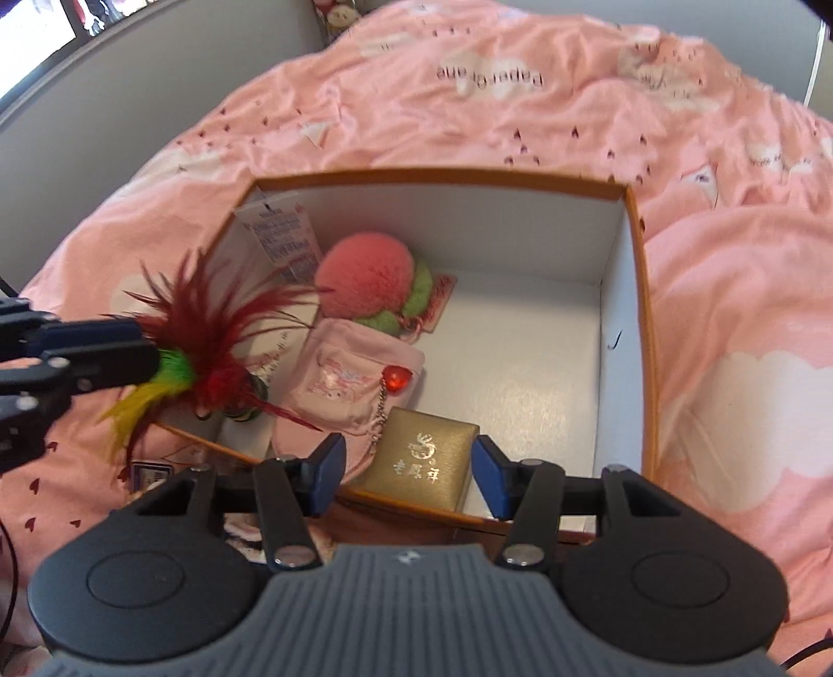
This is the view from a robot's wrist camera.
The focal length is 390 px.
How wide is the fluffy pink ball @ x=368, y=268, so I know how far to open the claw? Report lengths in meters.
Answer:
0.079
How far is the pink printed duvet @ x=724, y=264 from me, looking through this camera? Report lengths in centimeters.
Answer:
24.7
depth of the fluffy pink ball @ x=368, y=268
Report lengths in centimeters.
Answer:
28.9
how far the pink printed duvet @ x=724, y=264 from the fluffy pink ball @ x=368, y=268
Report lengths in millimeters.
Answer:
303
